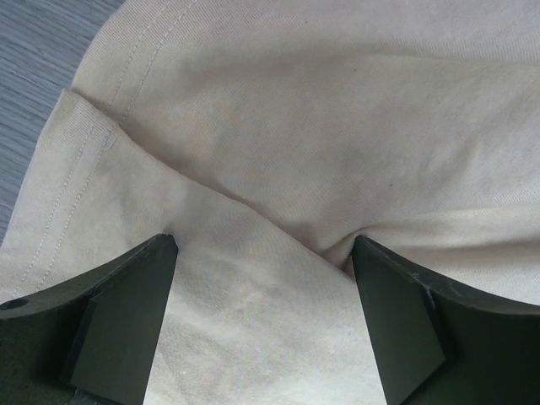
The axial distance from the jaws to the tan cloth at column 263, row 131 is 3 centimetres.
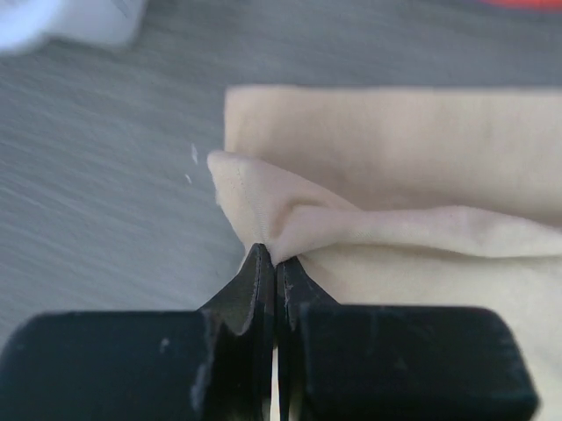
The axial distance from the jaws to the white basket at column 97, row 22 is 13 centimetres.
